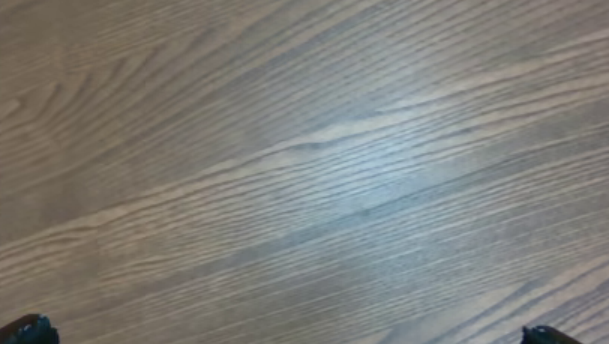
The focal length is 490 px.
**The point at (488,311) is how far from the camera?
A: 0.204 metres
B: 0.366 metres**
B

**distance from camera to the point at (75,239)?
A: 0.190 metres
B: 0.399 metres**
B

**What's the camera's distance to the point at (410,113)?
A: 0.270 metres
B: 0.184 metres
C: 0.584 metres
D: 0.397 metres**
D

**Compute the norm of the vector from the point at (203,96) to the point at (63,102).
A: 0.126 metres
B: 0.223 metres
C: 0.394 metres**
A

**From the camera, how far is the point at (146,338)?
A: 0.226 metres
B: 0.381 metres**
B

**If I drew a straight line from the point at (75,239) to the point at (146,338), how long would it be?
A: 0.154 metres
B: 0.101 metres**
B

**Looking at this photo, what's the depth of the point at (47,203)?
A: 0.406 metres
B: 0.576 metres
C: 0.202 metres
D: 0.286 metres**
A

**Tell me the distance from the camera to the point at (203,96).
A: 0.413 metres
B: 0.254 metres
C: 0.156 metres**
A

